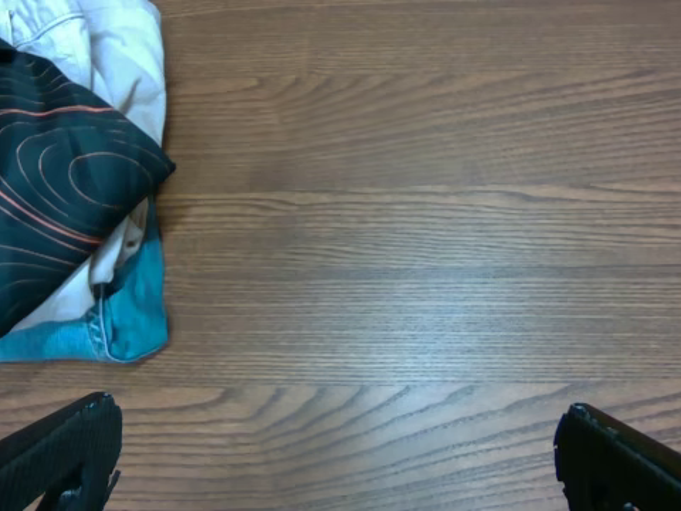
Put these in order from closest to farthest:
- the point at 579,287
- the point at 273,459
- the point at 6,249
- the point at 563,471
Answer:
the point at 563,471, the point at 6,249, the point at 273,459, the point at 579,287

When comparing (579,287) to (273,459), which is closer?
(273,459)

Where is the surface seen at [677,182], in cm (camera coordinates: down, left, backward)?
(-6.2, -28.7, -38.8)

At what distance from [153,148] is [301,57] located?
7.99 inches

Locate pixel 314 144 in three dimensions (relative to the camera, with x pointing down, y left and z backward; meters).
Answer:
(-0.098, 0.023, -0.409)

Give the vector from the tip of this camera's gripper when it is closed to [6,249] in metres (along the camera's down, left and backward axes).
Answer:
(-0.037, 0.187, -0.162)

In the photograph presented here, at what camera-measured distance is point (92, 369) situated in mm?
345

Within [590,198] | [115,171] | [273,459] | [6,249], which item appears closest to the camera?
[6,249]

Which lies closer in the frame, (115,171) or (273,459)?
(115,171)

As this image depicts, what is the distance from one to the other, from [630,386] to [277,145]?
13.34 inches

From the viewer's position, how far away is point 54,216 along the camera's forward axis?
0.268m

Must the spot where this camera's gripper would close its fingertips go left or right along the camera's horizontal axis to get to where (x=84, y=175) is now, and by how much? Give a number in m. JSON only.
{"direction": "left", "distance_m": 0.155}

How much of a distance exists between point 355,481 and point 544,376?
0.510 feet

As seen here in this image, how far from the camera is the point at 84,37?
0.337m

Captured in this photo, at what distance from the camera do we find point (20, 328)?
0.968ft

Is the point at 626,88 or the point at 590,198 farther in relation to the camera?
the point at 626,88

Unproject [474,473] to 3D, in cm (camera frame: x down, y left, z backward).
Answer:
(15.0, -9.2, -31.5)

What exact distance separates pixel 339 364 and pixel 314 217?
0.121 metres

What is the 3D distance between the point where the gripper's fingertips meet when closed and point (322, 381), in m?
0.251

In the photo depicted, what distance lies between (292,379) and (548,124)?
1.026 ft

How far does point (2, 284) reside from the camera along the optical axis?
25.9cm

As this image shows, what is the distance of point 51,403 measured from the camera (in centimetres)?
33.7

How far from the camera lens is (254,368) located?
0.343 m

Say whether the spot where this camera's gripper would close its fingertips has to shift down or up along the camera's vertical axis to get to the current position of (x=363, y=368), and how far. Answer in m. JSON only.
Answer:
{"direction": "down", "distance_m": 0.050}

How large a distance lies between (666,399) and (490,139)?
0.243 meters

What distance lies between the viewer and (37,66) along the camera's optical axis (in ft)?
0.966

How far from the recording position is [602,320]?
34.9cm
